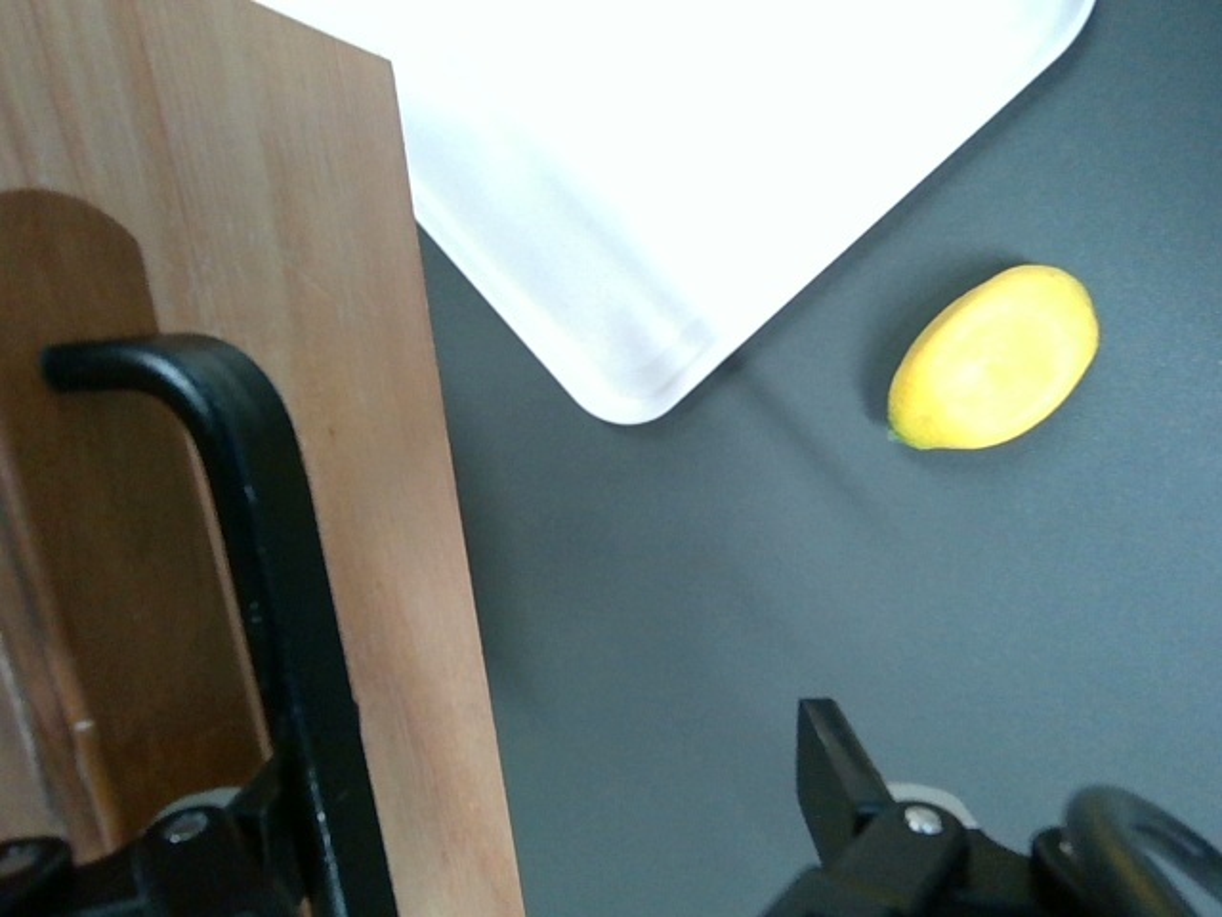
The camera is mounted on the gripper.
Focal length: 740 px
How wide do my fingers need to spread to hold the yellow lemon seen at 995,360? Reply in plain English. The yellow lemon seen at 995,360 is roughly 5.7 cm across.
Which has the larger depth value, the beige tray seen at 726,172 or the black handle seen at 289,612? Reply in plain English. Between the beige tray seen at 726,172 and the black handle seen at 289,612, the one lying at greater depth is the beige tray.
